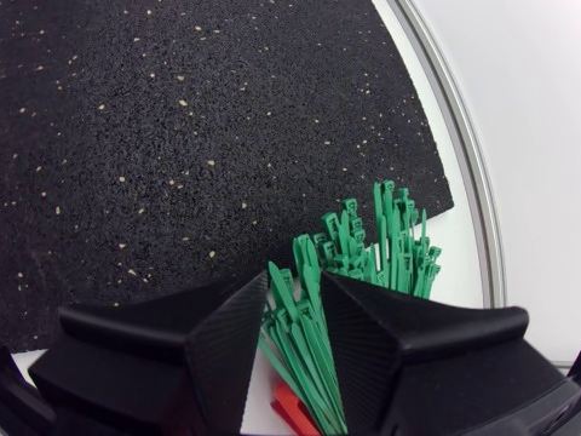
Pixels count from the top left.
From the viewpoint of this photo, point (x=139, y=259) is 0.179 m away.
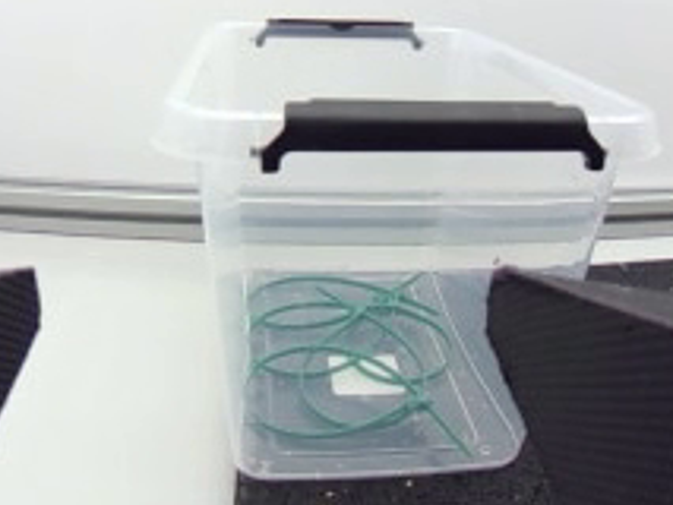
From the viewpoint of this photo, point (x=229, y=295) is 0.271 m away.
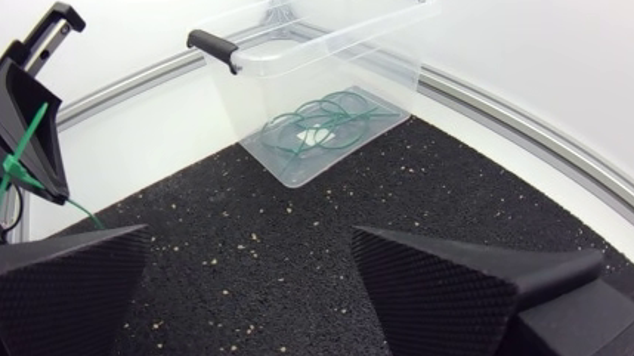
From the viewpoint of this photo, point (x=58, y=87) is 0.554 m away.
